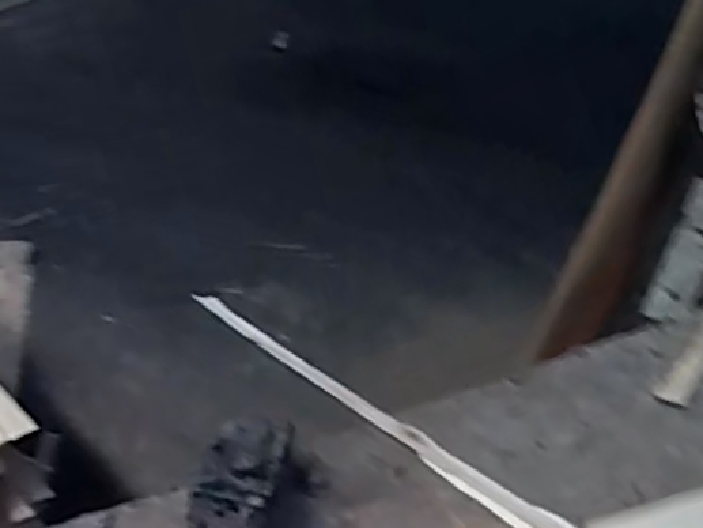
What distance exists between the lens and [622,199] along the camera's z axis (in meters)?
1.349

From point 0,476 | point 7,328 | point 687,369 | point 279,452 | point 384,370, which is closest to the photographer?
point 279,452

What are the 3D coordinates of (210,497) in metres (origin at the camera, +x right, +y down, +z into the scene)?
(-0.119, 0.196, 0.692)

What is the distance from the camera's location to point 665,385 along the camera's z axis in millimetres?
953

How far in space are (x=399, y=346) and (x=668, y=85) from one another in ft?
4.257

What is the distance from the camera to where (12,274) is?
2.280 meters

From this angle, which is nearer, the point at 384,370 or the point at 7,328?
the point at 7,328

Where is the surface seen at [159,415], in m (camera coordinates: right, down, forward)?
(-0.429, 0.339, 1.841)

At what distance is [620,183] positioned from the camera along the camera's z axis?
133.5cm

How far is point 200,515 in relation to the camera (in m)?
0.700

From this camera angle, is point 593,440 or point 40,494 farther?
point 40,494

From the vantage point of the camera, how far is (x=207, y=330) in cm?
195.6

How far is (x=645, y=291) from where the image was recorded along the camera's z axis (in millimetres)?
1360

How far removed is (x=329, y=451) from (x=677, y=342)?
47.8 centimetres

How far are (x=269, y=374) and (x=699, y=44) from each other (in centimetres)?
112.6

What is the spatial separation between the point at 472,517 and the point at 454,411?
0.486 ft

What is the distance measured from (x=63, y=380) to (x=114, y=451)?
10.59 inches

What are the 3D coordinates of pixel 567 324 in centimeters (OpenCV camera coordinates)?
(38.5, 10.9, 151.2)

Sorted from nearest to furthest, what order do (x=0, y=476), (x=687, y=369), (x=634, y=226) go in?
(x=687, y=369) → (x=0, y=476) → (x=634, y=226)

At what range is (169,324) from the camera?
207.0 cm

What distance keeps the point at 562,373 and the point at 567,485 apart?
16.7 cm

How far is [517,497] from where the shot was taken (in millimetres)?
795
